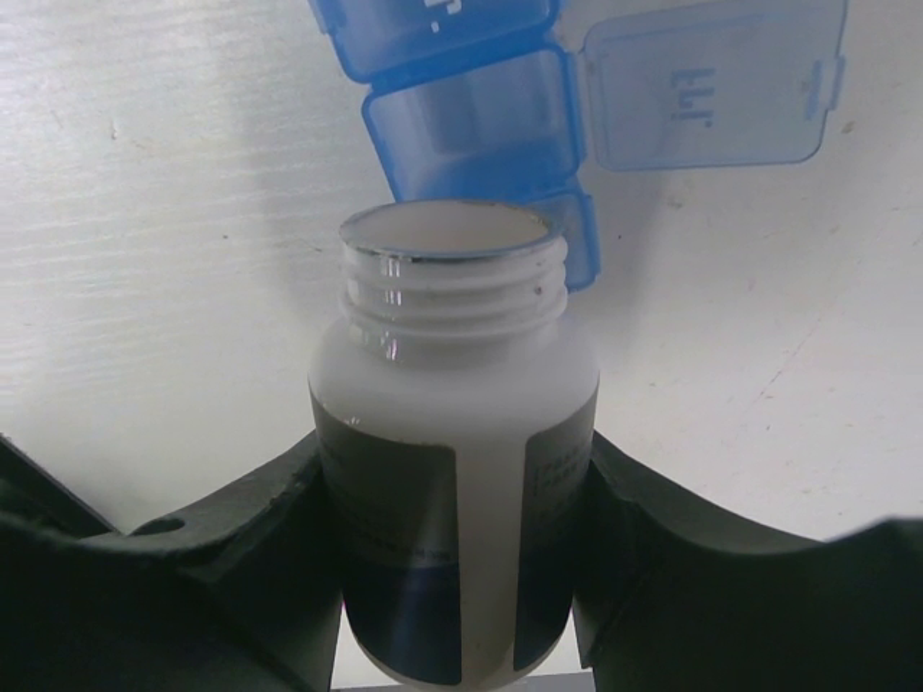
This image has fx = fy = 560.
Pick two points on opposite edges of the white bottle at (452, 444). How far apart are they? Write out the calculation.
Actual size ~ 4.8 cm
Opposite edges: (322, 444), (589, 444)
Size in the image = 589 - 322 = 267 px
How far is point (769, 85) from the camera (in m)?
0.102
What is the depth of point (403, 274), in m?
0.085
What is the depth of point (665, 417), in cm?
20.1
